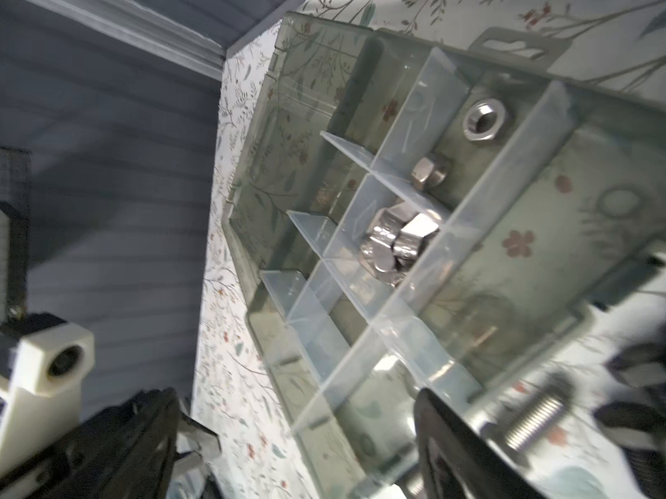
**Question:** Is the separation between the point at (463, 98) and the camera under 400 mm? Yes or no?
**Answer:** yes

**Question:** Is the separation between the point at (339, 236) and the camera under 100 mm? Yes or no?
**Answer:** no

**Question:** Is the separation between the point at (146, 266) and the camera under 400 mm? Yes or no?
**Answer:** no

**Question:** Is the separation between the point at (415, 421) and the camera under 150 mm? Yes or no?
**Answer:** yes

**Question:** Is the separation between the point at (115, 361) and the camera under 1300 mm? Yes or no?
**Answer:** yes

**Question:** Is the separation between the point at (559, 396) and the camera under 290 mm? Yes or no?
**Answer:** yes

